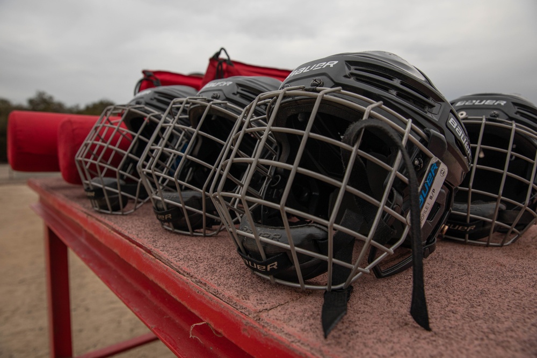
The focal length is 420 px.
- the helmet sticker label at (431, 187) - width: 2.1 cm
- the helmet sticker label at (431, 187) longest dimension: 7.4 cm
